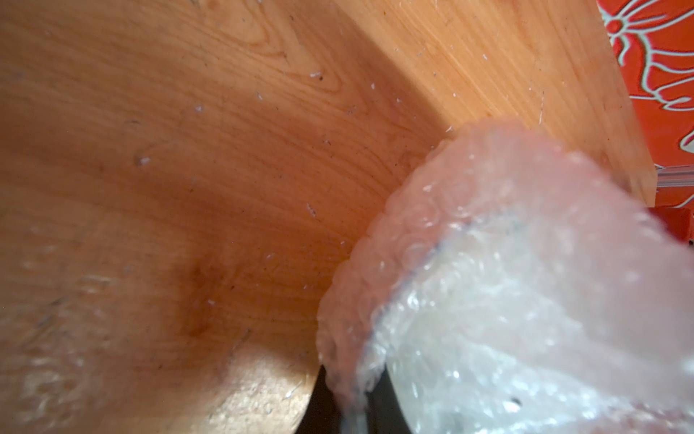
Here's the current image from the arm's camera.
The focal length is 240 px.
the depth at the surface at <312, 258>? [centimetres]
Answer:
10.9 centimetres
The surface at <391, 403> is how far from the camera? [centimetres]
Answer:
6.3 centimetres
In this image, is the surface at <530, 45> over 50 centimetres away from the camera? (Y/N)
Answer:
N
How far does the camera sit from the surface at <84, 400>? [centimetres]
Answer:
7.2 centimetres
